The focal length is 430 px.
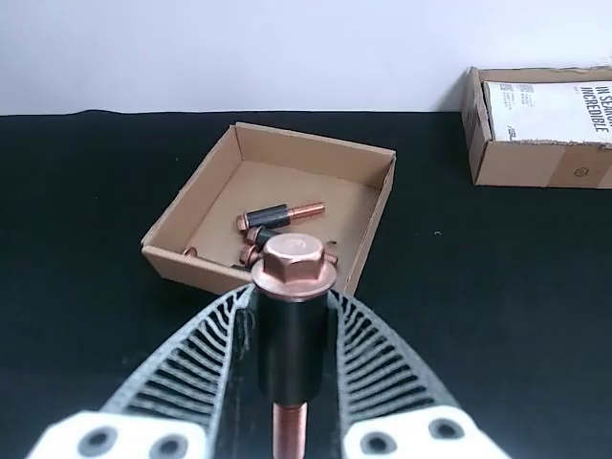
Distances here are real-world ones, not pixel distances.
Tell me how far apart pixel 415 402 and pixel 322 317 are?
0.038 metres

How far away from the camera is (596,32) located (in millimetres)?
388

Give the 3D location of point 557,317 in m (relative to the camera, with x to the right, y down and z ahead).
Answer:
(0.170, 0.062, 0.307)

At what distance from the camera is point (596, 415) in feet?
0.865

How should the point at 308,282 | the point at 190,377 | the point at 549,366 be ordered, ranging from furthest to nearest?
the point at 549,366, the point at 308,282, the point at 190,377

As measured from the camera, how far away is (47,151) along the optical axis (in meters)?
0.478

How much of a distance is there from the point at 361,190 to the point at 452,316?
14.2 cm

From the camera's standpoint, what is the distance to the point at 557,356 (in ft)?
0.949

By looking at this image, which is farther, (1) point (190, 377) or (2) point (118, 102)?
(2) point (118, 102)

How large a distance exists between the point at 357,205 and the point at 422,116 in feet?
0.496

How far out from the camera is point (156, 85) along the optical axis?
478mm

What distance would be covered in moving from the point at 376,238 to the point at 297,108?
0.657ft

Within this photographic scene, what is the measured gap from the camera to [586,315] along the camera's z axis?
30.7 cm

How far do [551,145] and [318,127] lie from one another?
0.743 feet

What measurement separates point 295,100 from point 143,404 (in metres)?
0.432

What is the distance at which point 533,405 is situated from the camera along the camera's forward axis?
0.886 feet

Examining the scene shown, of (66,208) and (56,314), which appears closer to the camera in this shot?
(56,314)

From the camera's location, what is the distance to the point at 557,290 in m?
0.321

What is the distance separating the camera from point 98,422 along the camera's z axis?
0.076 m

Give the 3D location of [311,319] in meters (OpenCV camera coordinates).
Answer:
(-0.001, 0.024, 0.115)

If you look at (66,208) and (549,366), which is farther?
(66,208)

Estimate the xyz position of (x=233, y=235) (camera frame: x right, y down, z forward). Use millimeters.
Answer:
(-72, 5, 374)

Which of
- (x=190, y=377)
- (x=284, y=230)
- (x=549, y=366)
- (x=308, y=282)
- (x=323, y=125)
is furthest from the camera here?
(x=323, y=125)
